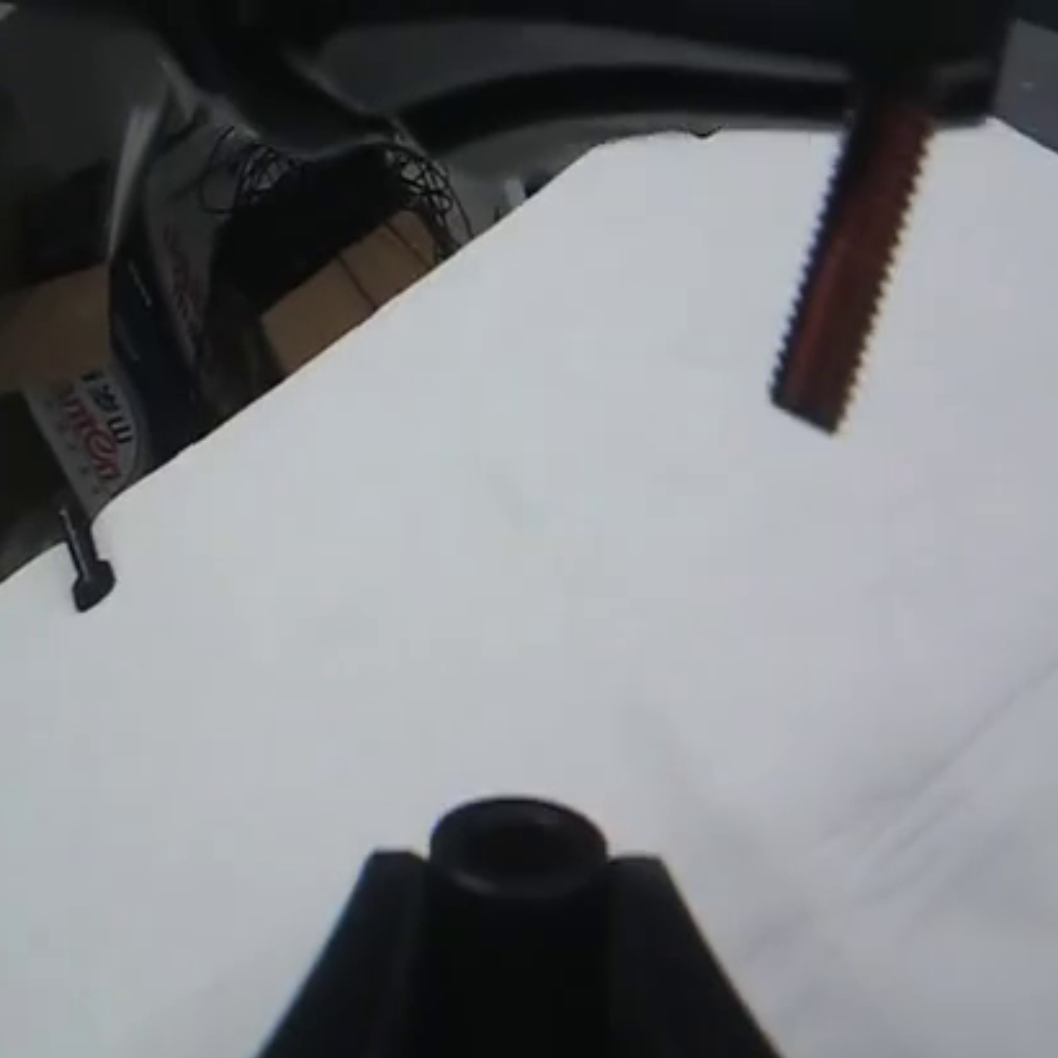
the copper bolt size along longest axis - 28 millimeters
